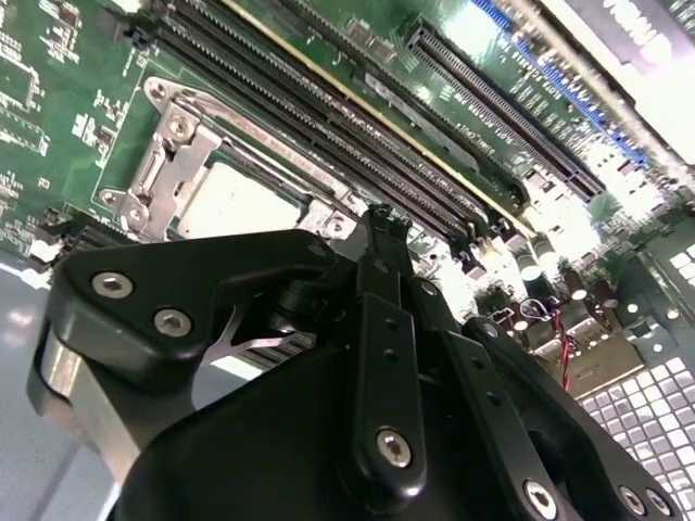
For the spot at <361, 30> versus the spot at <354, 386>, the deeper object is the spot at <361, 30>.
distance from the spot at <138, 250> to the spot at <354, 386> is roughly 4.9 centimetres
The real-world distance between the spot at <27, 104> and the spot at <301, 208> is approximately 10.7 centimetres.
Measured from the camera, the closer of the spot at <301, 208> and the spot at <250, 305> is the spot at <250, 305>.
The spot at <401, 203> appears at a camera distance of 17.1 centimetres.
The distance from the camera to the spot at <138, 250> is 8.3 centimetres.
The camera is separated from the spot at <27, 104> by 15.6 centimetres.
